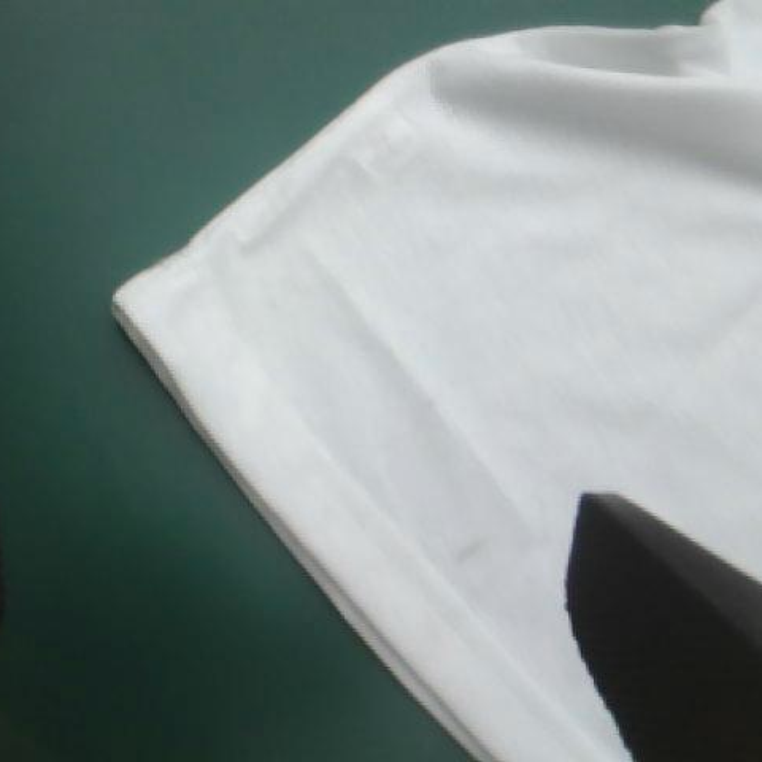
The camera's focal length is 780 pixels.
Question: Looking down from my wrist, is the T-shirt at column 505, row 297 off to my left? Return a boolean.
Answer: False

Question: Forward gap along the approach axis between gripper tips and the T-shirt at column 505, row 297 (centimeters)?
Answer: 12.1cm.

